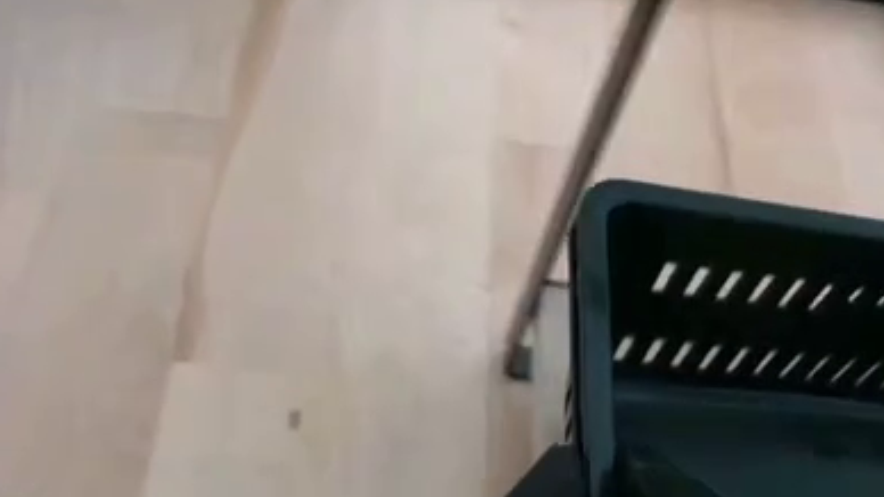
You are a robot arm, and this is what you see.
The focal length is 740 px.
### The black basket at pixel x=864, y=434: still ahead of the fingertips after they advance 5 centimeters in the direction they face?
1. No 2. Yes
2.

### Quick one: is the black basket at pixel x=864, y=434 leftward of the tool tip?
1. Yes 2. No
2.

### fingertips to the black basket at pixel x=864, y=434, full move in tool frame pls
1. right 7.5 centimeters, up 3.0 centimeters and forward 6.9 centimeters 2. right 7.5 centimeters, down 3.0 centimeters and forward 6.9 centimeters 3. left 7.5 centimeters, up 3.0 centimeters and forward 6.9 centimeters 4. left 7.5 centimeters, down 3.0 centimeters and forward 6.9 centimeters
2.

